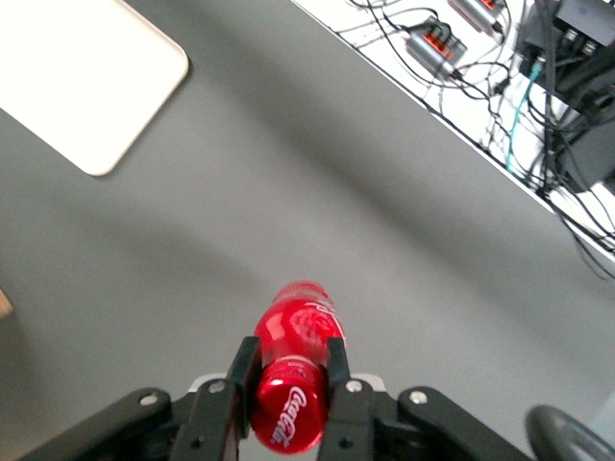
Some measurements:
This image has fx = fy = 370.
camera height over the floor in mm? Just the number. 648
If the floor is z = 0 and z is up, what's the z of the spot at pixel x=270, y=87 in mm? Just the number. 0
